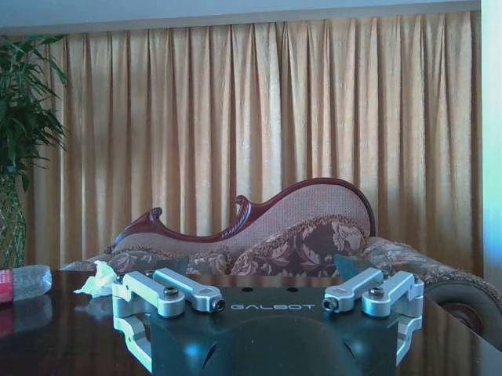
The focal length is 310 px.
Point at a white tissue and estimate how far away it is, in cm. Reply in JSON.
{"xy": [96, 286], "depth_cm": 60.9}
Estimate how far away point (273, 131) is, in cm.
240.7
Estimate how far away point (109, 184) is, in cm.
259.4
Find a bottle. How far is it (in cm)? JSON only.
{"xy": [25, 282], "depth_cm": 58.0}
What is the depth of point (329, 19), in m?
2.425
